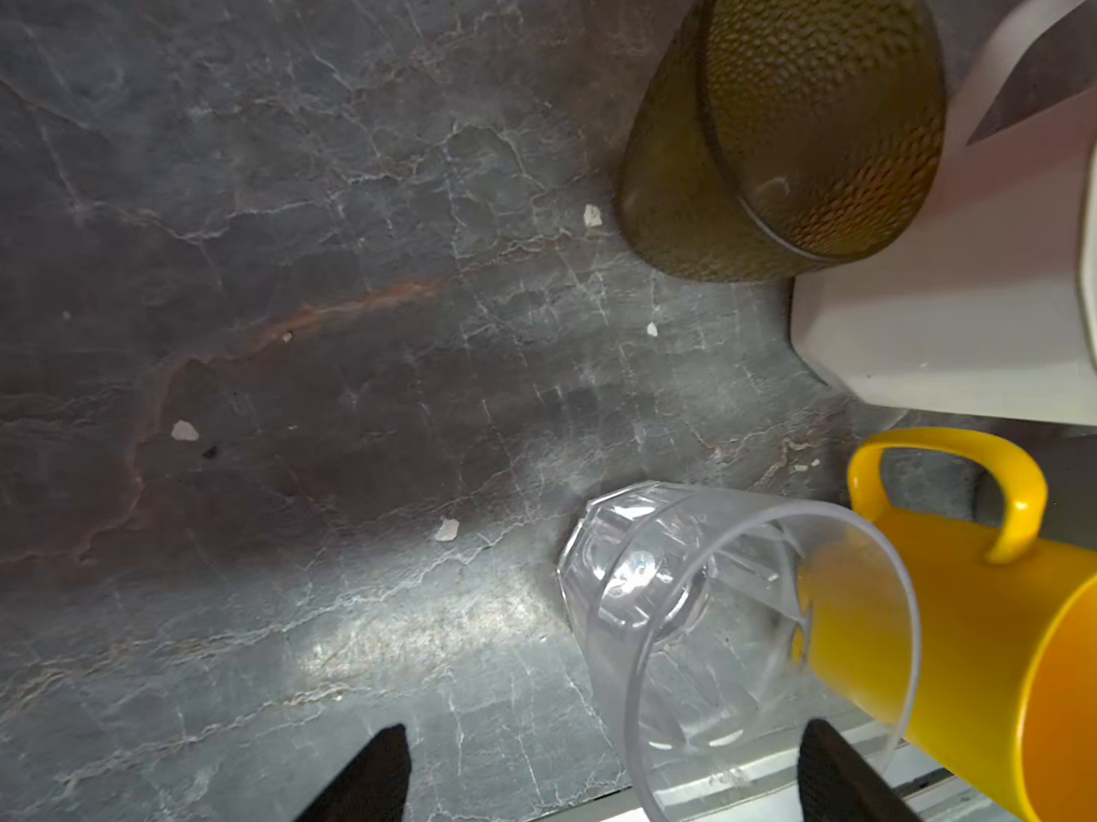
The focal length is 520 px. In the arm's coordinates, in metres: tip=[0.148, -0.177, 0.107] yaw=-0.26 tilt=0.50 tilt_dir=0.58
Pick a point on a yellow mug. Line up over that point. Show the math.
Yellow mug: pixel (1047, 592)
Going straight down, the gripper lands at: (502, 581)
Offset right in the picture ≈ 0.137 m
Offset up in the picture ≈ 0.009 m (measured in the arm's xy plane; from this camera angle, the point appears below the landing spot)
Picture right, in the arm's axes = (cos(yaw), sin(yaw)) = (cos(-0.26), sin(-0.26)) = (0.966, -0.257)
Picture up, in the arm's axes = (-sin(yaw), cos(yaw)) = (0.257, 0.966)
Move = offset right × picture right + offset up × picture up = 0.137 × (0.966, -0.257) + 0.009 × (0.257, 0.966) = (0.135, -0.027) m
Target = tip + move = (0.148, -0.177) + (0.135, -0.027) = (0.283, -0.204) m
Length of the move = √(0.135² + (-0.027)²) = 0.138 m
Lined up to begin with (within 0.02 m)? 0.138 ≥ 0.02, so no
